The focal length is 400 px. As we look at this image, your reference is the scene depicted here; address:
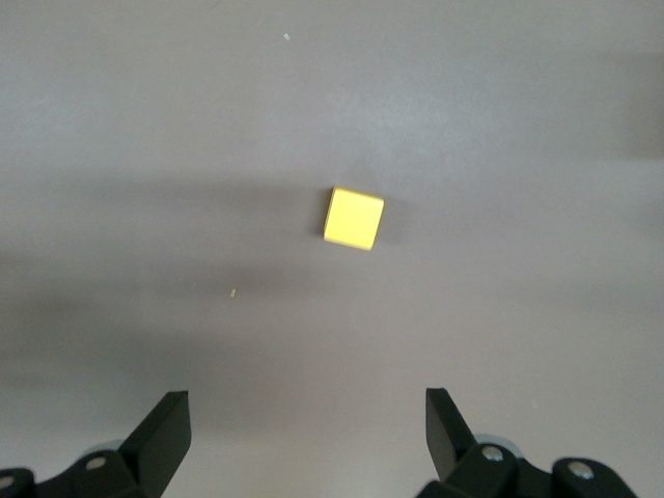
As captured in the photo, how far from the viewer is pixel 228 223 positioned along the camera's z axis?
0.429 metres

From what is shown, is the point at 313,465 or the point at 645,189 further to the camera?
the point at 313,465

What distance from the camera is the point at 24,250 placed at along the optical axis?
43.3 cm

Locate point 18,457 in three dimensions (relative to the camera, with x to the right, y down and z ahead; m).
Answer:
(-0.392, 0.256, 0.495)

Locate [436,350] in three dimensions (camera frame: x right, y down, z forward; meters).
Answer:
(0.119, 0.116, 0.468)

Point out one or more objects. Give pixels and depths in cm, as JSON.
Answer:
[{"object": "block", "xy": [353, 218], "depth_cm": 39.2}]

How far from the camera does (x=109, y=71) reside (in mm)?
391

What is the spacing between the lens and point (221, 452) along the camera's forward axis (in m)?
0.497

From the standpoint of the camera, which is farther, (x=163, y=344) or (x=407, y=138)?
(x=163, y=344)

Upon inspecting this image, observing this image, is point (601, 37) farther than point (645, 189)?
No

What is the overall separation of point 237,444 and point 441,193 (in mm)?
388

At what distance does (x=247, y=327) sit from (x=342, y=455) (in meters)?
0.207

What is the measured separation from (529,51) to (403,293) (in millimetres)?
277

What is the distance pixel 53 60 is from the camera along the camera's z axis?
0.388 meters

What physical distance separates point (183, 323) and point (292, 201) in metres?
0.188

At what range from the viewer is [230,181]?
0.419 metres

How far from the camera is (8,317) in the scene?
1.479 ft

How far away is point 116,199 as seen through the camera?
42.1cm
